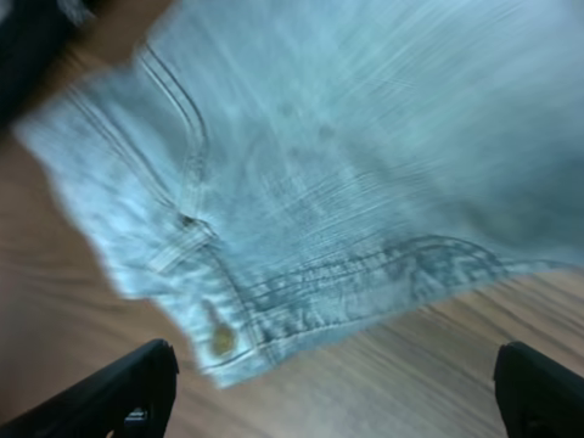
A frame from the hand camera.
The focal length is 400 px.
**Please estimate how far the denim at x=340, y=158 lies ahead of the gripper tips along its pointing axis.**
6.3 in

